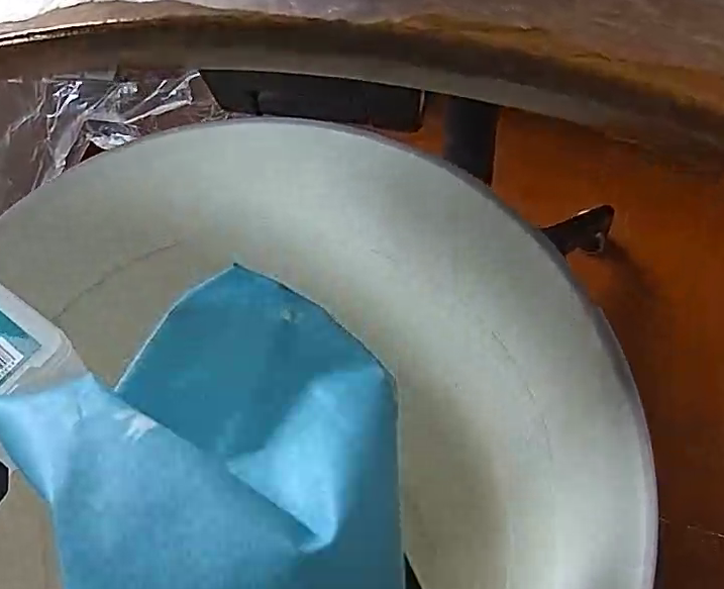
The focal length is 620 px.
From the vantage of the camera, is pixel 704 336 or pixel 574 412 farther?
pixel 704 336

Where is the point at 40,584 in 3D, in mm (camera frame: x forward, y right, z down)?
(232, -144, 129)

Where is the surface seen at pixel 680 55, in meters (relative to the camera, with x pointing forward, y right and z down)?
(0.082, 0.049, -0.038)

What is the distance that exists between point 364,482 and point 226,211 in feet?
0.571

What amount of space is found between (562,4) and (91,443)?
0.317 feet

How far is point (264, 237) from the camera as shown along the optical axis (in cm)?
24.6

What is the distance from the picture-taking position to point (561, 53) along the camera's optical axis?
8.4 cm

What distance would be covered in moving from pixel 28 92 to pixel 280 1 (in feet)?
1.836

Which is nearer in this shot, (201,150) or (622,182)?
(201,150)

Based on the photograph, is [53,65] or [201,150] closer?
[53,65]

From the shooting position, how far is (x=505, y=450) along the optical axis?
208 millimetres

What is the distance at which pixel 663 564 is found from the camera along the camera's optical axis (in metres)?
0.747

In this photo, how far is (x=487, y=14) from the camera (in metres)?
0.088

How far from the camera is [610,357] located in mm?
160

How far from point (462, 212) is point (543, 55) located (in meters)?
0.112

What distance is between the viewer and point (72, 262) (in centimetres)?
24.1

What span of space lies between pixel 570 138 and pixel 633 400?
1041 millimetres

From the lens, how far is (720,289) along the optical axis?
922 mm

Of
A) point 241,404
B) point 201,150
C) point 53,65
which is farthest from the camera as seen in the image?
point 201,150

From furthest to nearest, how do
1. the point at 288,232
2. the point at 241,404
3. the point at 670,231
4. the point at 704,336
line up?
1. the point at 670,231
2. the point at 704,336
3. the point at 288,232
4. the point at 241,404

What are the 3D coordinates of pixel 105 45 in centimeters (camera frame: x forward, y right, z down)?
(10.7, -4.7, -5.0)

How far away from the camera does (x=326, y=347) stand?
0.105 metres

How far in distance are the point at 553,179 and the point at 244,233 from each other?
908 millimetres
